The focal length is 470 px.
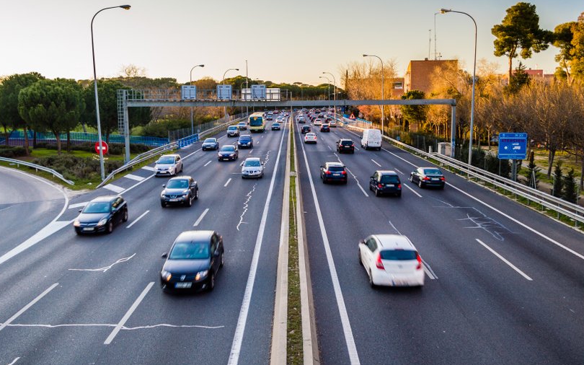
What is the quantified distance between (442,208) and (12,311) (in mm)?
19755

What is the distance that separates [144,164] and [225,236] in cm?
2530

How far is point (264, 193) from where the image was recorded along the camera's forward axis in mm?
29256

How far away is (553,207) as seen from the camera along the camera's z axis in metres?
22.9

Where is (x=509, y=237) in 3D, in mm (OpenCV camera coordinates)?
(8910, 2262, 19423)

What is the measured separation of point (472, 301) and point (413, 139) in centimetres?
4488

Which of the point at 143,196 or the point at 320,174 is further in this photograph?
the point at 320,174

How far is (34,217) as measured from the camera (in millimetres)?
24635

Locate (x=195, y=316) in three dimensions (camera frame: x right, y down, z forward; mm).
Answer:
(-2494, 3466, 12233)

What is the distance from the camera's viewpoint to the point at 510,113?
48.7 metres

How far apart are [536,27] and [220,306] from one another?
6374cm

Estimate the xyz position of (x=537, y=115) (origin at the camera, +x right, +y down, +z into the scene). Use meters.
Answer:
(20.95, -5.69, 40.49)

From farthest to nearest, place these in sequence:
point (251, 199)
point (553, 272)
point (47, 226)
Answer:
1. point (251, 199)
2. point (47, 226)
3. point (553, 272)

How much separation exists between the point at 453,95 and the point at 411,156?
928 inches

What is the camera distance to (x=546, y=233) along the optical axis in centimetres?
2009

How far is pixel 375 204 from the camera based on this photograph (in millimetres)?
25970

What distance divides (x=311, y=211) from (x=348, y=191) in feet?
20.1

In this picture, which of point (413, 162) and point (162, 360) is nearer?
point (162, 360)

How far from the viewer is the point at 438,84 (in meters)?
77.3

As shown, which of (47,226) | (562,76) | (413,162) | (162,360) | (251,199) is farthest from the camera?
(562,76)

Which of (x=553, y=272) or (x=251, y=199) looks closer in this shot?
(x=553, y=272)

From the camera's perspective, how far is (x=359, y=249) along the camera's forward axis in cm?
1638

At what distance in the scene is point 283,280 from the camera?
13699 mm
